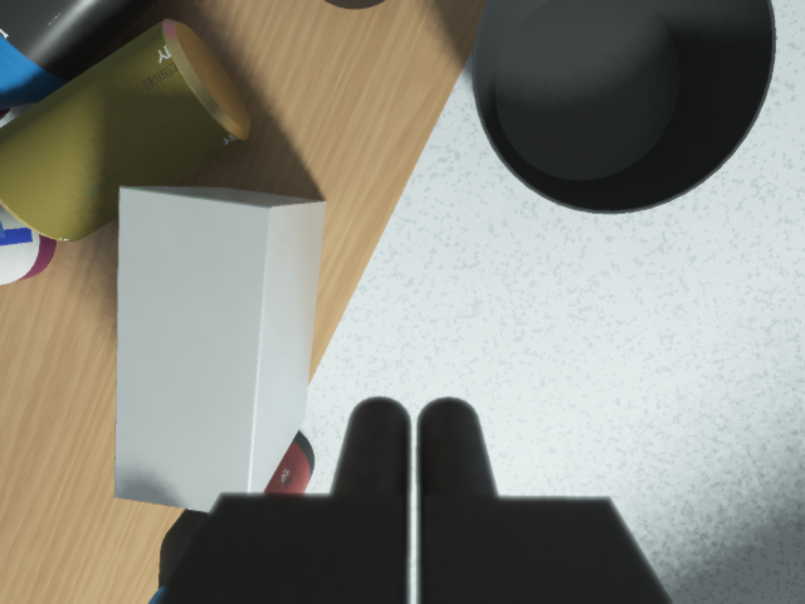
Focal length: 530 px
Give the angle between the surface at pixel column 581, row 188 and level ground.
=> roughly 70°
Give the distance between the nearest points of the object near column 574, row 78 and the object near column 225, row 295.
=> roughly 0.093 metres
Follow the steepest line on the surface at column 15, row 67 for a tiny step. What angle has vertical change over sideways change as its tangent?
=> roughly 41°
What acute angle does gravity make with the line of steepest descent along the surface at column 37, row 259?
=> roughly 1°
